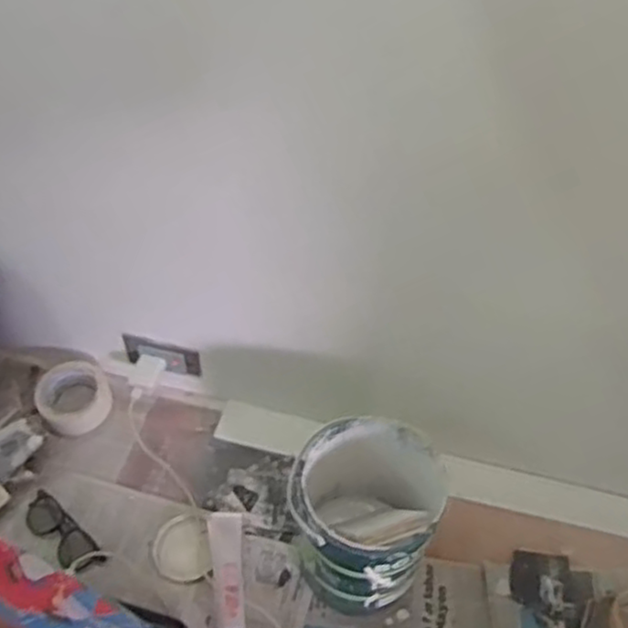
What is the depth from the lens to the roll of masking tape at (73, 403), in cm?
106.8
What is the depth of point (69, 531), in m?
0.95
